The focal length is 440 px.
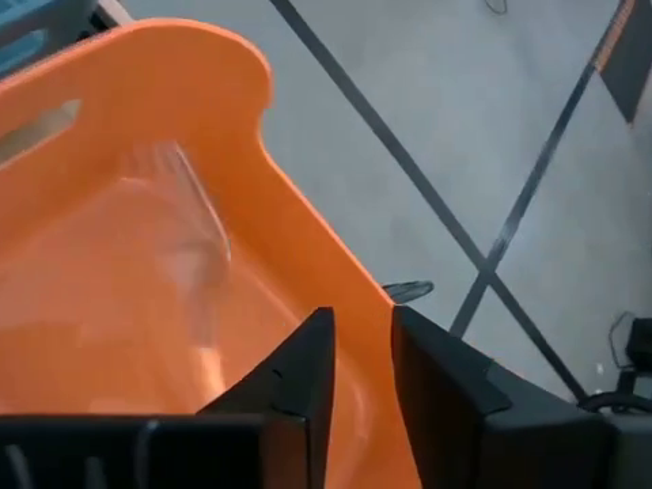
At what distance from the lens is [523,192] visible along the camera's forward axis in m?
1.964

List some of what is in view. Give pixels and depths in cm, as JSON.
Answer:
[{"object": "orange bin", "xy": [98, 162], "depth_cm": 21.3}]

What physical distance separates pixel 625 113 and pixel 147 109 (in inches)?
129.84

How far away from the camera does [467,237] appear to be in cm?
169.5

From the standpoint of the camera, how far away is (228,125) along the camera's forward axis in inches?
8.29

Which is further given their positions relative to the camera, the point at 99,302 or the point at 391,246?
the point at 391,246

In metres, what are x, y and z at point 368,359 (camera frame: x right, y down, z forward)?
(0.028, 0.076, 0.290)

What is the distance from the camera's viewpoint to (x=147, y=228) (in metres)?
0.250

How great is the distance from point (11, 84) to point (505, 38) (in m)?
2.407

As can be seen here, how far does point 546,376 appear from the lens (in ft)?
5.954

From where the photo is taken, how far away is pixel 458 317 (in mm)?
1587

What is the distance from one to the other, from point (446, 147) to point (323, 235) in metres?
1.600

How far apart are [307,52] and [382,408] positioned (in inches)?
52.96

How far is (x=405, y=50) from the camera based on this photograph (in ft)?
5.553

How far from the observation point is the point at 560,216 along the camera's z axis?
2.092 m

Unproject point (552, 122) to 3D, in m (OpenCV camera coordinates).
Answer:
(1.142, -0.613, 2.214)

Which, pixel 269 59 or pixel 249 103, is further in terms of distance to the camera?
pixel 269 59

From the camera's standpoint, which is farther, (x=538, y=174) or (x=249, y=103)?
(x=538, y=174)
